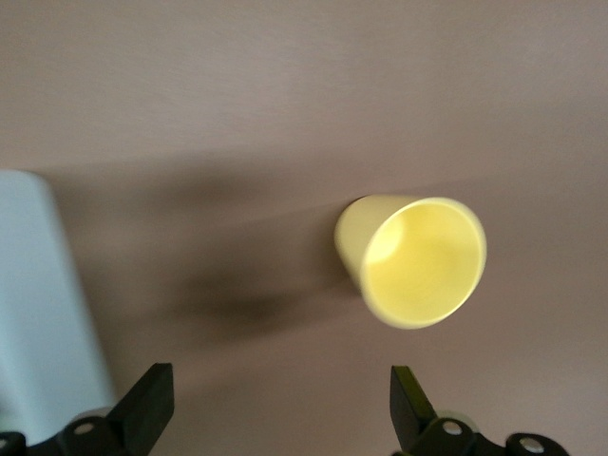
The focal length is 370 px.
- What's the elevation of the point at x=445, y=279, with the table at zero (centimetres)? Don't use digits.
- five centimetres
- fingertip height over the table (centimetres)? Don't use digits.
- twelve centimetres
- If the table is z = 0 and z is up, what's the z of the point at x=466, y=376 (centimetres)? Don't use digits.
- zero centimetres
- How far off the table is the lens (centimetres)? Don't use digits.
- twenty-six centimetres
